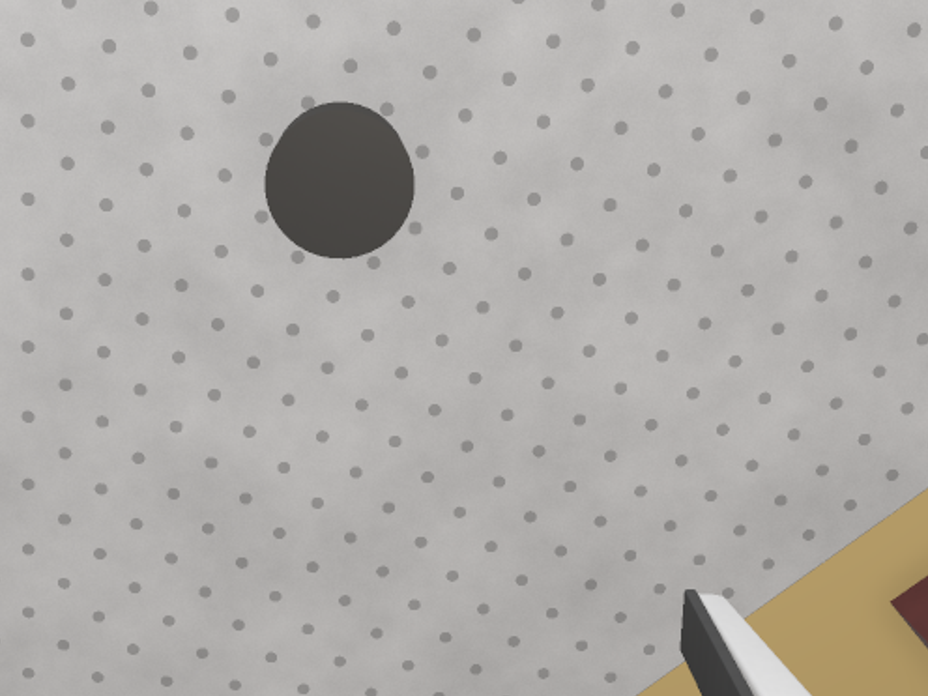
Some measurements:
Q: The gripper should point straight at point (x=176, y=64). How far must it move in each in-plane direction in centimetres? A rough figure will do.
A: Needs 6 cm to the left and 3 cm up to point at point (x=176, y=64).
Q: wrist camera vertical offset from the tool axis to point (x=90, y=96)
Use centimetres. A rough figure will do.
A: I'd say 2 cm up.
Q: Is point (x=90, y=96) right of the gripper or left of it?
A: Point (x=90, y=96)? left.
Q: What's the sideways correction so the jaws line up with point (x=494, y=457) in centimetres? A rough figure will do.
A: 6 cm to the right, more or less.
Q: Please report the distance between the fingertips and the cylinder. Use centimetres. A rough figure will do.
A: 26 cm from the fingertips.
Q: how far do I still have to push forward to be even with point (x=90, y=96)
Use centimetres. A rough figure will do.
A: 29 cm or so.
